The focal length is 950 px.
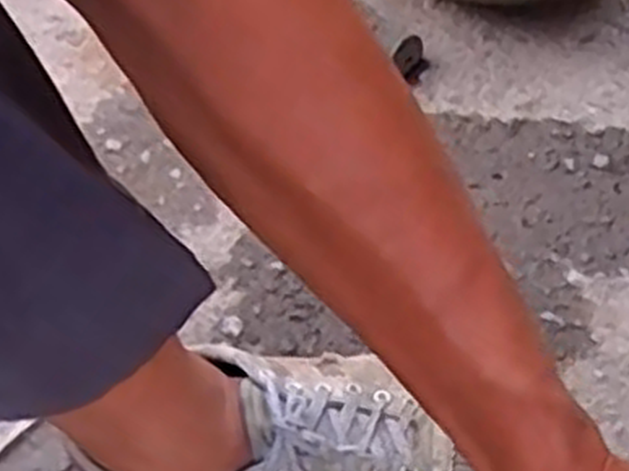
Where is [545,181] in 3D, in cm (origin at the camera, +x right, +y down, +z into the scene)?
(16.4, -3.9, 65.6)

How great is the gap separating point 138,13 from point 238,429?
0.803ft

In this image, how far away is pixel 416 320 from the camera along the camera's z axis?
319mm

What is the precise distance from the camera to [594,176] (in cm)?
65.0

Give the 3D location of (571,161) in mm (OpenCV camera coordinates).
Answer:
(184, -53, 659)

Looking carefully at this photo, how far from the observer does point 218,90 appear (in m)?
0.311

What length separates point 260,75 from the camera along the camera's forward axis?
0.306 metres

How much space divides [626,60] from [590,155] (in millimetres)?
98

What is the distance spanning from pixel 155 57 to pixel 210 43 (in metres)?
0.023

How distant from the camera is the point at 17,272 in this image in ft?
0.955

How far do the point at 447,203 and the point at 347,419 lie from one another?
223mm

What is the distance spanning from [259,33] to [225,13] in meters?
0.012

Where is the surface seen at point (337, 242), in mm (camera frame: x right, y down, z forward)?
(8, 3, 323)

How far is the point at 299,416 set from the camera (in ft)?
1.627

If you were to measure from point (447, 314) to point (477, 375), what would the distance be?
0.023m

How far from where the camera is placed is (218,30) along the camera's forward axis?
0.305 m

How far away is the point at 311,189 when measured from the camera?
0.312 metres

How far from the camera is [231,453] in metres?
0.482
